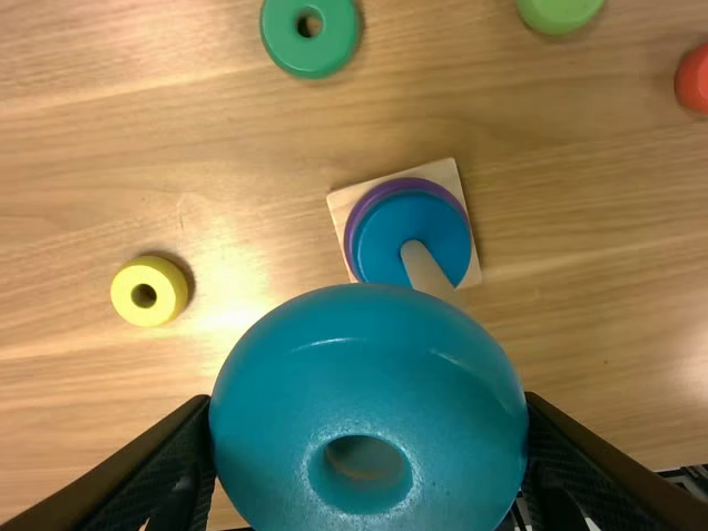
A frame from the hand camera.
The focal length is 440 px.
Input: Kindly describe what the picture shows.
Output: Seen from above, a dark gripper holds a rounded, teal piece with a hole in it near a peg on a square wooden base, while other colourful pieces lie around on a wood-grain surface.
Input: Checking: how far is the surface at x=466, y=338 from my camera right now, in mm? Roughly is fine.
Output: 79
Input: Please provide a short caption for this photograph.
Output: A gripper holds a teal ring near a wooden stacking toy.
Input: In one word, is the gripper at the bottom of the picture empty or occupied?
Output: Occupied
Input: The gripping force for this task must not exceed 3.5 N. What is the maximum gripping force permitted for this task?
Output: The maximum permitted gripping force is 3.5 N.
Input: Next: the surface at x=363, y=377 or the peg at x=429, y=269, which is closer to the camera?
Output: surface at x=363, y=377
